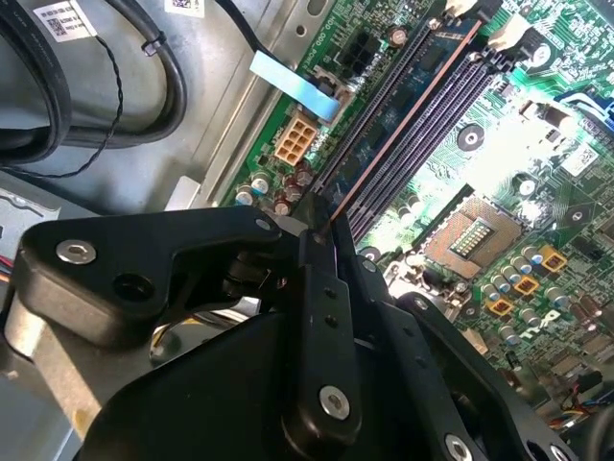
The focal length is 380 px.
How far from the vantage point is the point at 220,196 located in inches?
7.24

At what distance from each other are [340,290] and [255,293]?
2.7 centimetres

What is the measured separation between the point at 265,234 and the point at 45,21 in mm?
134

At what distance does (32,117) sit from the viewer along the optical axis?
0.17 metres

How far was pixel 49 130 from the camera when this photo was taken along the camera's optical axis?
146 millimetres

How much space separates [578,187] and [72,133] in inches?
9.20

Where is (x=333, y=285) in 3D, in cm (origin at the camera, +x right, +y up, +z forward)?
(0.7, -1.4, 9.7)

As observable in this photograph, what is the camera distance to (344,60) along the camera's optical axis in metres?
0.14

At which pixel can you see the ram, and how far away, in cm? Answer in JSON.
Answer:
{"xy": [397, 119], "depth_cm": 14.9}

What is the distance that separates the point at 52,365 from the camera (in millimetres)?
64

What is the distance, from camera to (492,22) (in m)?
0.14

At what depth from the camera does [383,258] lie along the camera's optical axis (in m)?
0.20

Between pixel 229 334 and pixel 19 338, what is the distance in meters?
0.04

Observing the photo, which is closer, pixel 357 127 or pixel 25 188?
pixel 25 188

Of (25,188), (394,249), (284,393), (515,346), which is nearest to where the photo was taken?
(284,393)

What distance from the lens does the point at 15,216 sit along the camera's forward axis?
13.4cm

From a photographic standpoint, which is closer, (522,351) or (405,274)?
(405,274)

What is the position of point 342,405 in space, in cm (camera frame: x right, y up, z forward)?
(0.6, -2.9, 6.3)
